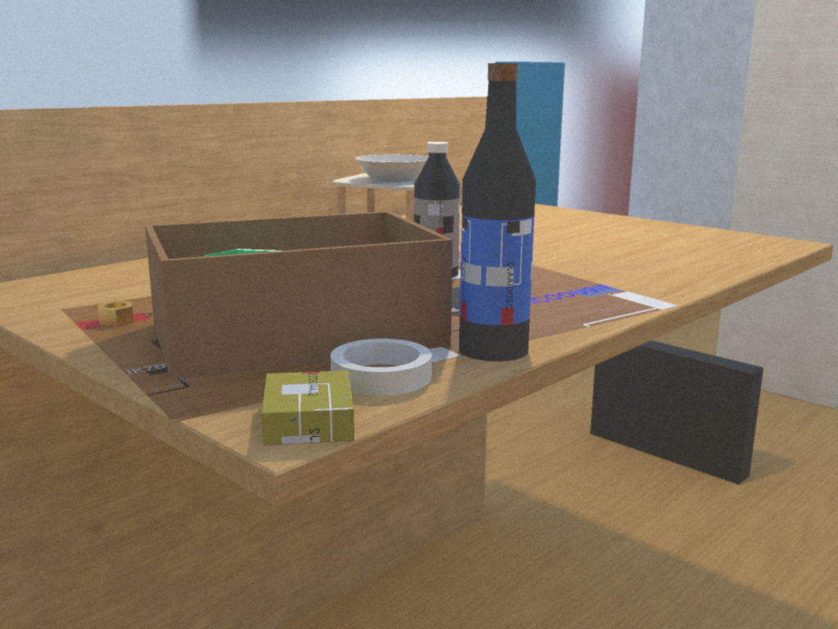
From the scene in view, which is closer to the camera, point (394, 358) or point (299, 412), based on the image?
point (299, 412)

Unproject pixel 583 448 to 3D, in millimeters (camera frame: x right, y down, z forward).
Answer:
(523, 424, 2633)

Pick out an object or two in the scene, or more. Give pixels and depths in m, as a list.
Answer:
- box (308, 408): 0.678 m

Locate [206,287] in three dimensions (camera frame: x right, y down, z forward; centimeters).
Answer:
(-20.6, -2.7, 80.4)

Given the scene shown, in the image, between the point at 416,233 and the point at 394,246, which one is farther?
the point at 416,233

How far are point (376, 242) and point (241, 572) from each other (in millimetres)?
906

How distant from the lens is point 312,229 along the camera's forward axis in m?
1.028

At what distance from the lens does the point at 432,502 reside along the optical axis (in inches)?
81.78

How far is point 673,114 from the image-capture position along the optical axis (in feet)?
18.066

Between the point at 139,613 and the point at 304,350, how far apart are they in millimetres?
908

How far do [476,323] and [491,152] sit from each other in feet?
0.576

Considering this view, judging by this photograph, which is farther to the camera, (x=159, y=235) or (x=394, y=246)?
(x=159, y=235)

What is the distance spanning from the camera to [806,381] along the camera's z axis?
2.995 metres

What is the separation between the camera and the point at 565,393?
3.080 metres

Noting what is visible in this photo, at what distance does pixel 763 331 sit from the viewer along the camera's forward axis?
10.060ft

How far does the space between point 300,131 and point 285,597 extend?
0.970 m

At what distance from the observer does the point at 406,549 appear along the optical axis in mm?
2038

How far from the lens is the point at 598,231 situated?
5.222 ft
